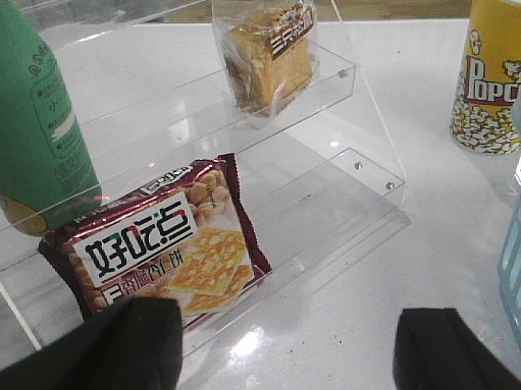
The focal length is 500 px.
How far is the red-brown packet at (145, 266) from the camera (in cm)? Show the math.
True span ≈ 13.7 cm
Edge pixels: (77, 300), (247, 216)
Apparent span = √((247 - 77)² + (300 - 216)²) = 190 px
Distance = focal length · true span / apparent span = 500 · 13.7 / 190 = 36.1 cm
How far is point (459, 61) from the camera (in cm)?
73.3
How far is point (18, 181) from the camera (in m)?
0.31
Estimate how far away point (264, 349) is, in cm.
40.1
